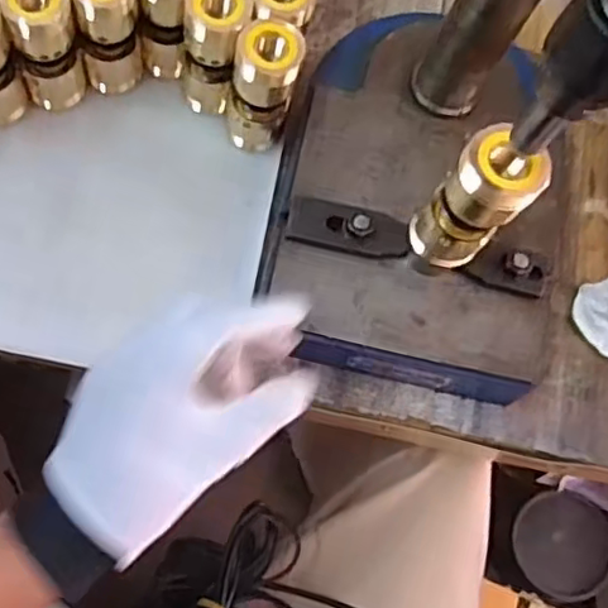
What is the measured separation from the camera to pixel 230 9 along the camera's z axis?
45.1cm

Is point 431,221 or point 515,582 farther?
point 515,582

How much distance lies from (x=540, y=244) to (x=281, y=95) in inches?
7.32

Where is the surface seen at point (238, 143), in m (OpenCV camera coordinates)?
(-0.048, -0.115, 0.531)

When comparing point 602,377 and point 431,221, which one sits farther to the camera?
point 602,377

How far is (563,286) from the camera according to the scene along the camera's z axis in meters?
0.53

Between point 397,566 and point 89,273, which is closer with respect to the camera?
point 89,273

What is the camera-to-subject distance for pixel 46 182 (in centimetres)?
47.9

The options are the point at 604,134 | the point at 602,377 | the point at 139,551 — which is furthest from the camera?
the point at 604,134

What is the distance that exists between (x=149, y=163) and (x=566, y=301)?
30.2cm

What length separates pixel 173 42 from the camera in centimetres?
49.4

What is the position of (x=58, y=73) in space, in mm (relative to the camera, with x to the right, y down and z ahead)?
(-165, -155, 486)

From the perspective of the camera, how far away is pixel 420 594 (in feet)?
1.89

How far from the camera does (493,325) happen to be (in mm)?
460

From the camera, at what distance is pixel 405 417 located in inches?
19.11

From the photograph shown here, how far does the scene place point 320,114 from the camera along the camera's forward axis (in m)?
0.49

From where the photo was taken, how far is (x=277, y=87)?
461 millimetres

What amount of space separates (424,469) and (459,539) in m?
0.06

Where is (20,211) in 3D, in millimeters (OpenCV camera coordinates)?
(-186, -61, 468)

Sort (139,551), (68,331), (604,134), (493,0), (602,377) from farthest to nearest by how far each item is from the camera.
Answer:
1. (604,134)
2. (602,377)
3. (68,331)
4. (493,0)
5. (139,551)

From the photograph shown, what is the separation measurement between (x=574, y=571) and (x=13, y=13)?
1.05 metres

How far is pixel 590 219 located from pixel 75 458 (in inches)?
15.85

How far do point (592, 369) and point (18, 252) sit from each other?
15.30 inches
